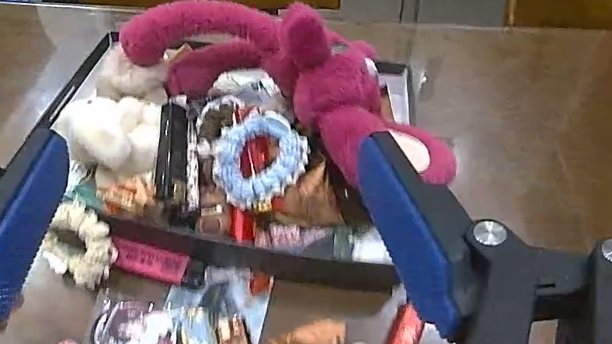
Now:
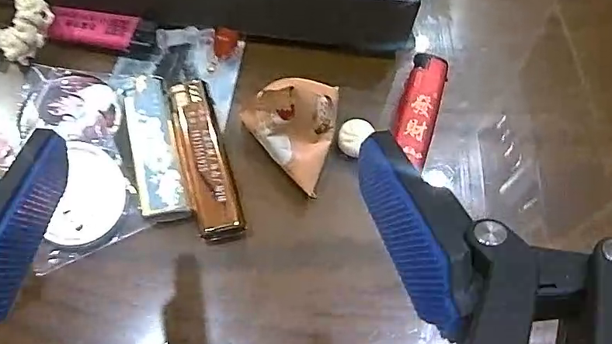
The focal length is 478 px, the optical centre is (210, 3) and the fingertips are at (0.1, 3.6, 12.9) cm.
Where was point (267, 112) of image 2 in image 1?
out of view
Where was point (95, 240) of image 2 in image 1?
out of view
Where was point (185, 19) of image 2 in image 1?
[227, 261]
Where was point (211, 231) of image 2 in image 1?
out of view
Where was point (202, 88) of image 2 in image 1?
[241, 323]
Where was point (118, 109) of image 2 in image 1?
[174, 334]
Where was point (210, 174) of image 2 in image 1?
out of view
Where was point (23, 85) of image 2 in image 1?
[92, 307]
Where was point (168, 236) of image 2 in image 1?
out of view
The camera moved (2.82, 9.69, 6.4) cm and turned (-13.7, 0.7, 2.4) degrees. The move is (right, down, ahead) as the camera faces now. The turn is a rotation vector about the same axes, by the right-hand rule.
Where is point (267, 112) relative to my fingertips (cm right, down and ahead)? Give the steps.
Match in image 1: out of view, so can't triangulate
Depth by eye ≈ 19.7 cm
Right of the camera = (x − centre x) × depth ÷ focal length = (267 − 210) × 19.7 ÷ 478 = 2.3 cm
Down from the camera = (y − centre y) × depth ÷ focal length = (112 − 3) × 19.7 ÷ 478 = 4.5 cm
From the fingertips = (right, down, depth) − fingertips = (2.3, 4.5, 19.7) − (0.1, 3.6, 12.9) = (2.2, 0.9, 6.8) cm
Would closing now pinch that exact spot? no
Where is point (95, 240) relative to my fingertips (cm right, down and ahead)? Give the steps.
Match in image 1: out of view, so can't triangulate
Depth by eye ≈ 19.1 cm
Right of the camera ≈ -5.2 cm
Down from the camera ≈ 10.6 cm
From the fingertips = (right, down, depth) − fingertips = (-5.2, 10.6, 19.1) − (0.1, 3.6, 12.9) = (-5.3, 7.0, 6.2) cm
Would closing now pinch that exact spot? no
